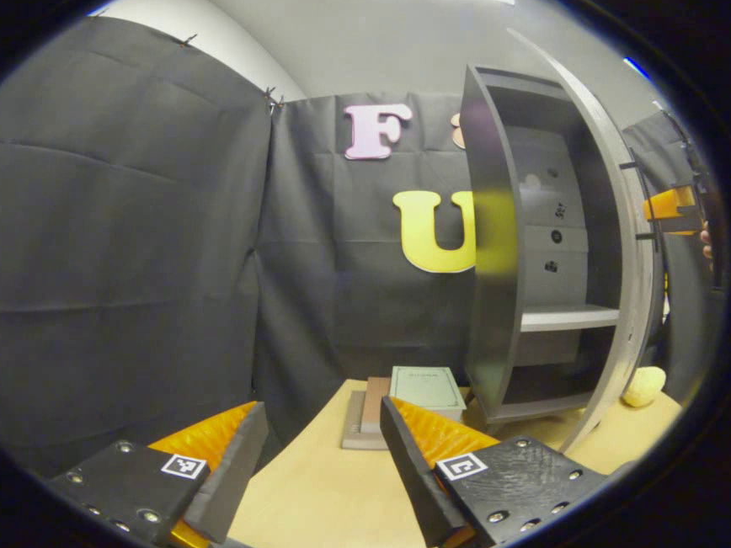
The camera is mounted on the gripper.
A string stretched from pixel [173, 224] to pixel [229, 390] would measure 0.667 metres.
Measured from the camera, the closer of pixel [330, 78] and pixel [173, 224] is pixel [173, 224].
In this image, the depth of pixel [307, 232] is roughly 0.972 metres.
